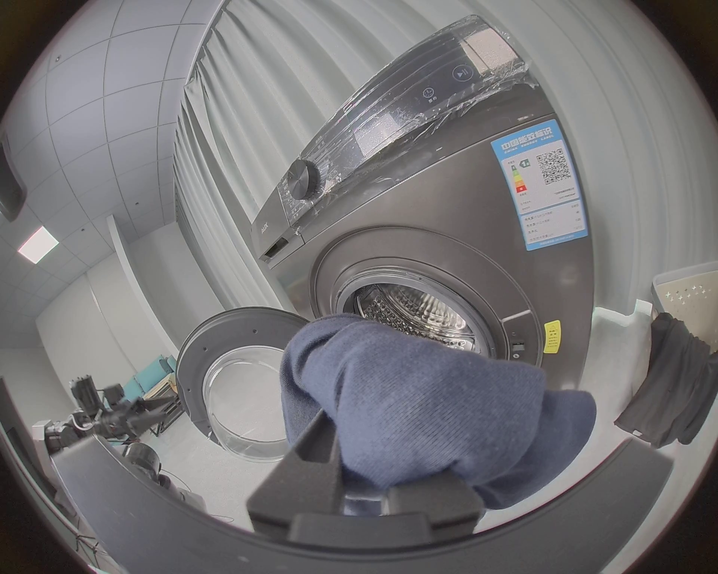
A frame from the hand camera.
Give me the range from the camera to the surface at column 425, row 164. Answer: 169 mm
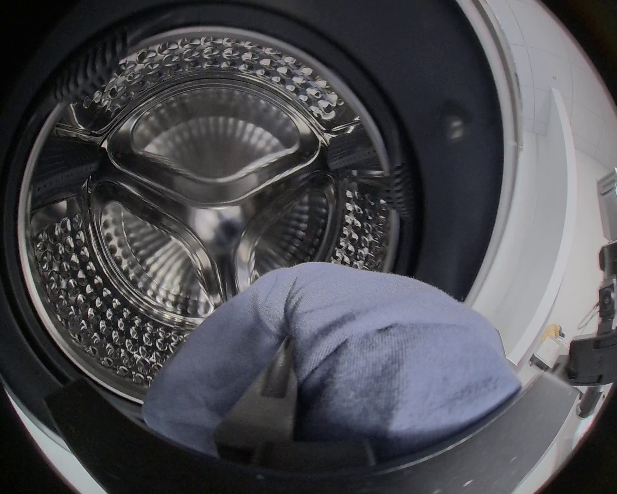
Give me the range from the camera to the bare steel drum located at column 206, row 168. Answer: 221 mm
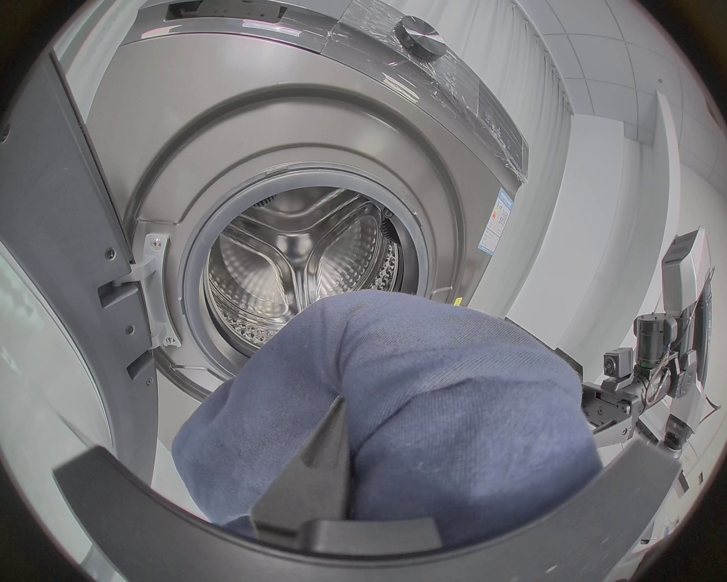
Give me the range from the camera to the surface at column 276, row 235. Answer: 424 mm
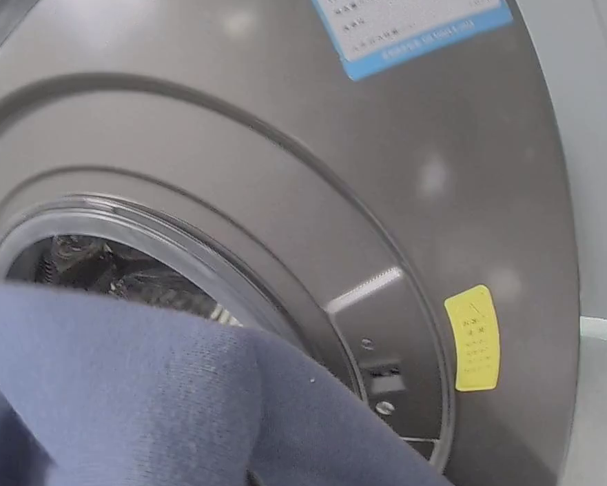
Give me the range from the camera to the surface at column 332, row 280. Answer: 171 mm
